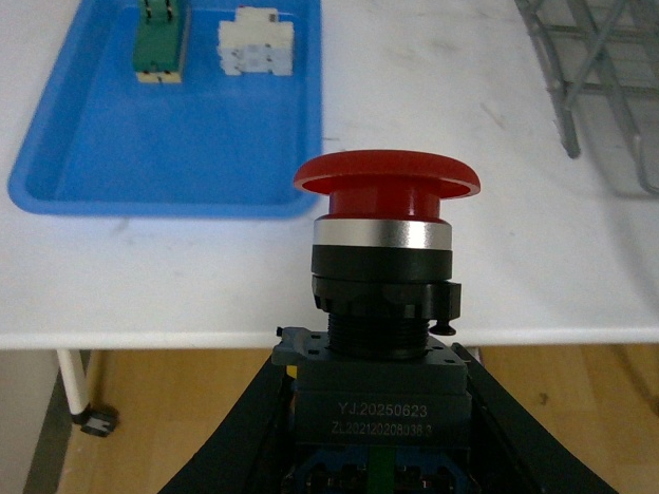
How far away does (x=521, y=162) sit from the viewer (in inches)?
17.25

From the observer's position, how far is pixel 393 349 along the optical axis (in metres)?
0.08

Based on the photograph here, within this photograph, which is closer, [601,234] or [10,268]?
[10,268]

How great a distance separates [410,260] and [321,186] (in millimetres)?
24

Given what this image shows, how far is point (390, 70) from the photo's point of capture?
479 mm

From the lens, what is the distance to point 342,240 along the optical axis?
8.0 cm

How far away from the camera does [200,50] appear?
1.534 feet

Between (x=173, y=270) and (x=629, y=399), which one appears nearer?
(x=173, y=270)

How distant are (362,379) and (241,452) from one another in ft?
0.08

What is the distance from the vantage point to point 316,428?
0.07 meters

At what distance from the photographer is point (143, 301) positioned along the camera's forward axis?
341 millimetres

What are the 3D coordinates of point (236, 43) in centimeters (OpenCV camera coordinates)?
(-9.7, -21.0, 43.6)

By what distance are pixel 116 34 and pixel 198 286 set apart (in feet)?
1.07

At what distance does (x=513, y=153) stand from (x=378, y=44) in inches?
7.98

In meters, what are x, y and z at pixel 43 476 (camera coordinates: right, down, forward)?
(-0.616, 0.496, 0.892)

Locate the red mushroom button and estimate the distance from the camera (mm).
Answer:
(388,204), 80 mm

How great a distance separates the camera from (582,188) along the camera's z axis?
0.43 metres

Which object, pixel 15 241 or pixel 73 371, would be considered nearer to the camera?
pixel 15 241
